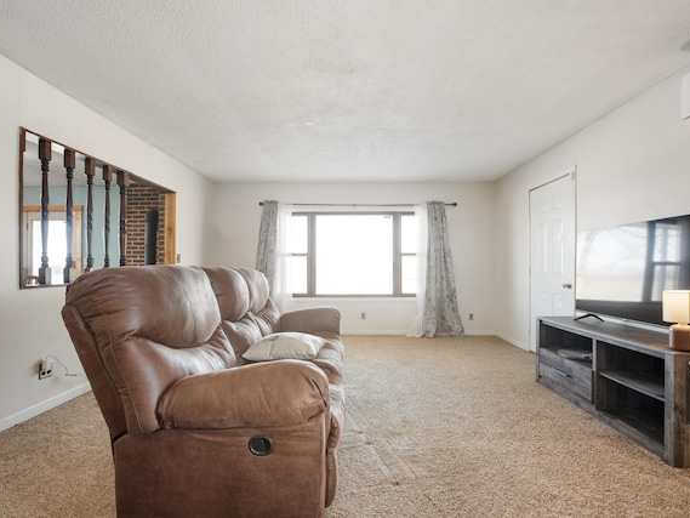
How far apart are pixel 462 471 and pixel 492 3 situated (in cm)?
227

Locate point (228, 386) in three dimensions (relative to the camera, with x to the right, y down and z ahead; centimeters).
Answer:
(-37, 40, 132)

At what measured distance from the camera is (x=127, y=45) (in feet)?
7.83

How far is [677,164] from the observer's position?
2.75 m

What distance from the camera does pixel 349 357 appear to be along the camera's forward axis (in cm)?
458

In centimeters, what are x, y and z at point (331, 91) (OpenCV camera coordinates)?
(-10, -121, 301)

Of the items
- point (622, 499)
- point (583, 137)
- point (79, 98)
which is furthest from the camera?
point (583, 137)

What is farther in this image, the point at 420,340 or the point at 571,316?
the point at 420,340

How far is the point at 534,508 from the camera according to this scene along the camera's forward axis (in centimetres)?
172

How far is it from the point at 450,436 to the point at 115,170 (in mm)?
3531

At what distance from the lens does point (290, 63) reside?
2.61m

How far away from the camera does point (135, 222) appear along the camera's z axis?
5533 millimetres

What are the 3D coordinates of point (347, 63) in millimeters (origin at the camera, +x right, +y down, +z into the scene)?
(15, -1227, 2614)

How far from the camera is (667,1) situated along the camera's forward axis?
2016mm

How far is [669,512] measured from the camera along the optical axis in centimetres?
171

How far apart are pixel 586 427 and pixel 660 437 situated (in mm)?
392

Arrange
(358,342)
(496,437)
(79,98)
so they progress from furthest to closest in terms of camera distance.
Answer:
(358,342) → (79,98) → (496,437)

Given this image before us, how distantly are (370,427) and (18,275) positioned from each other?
244 cm

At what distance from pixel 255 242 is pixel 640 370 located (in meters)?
4.84

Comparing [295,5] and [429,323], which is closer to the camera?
[295,5]

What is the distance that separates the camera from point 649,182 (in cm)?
299

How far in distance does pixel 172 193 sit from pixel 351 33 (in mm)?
3402
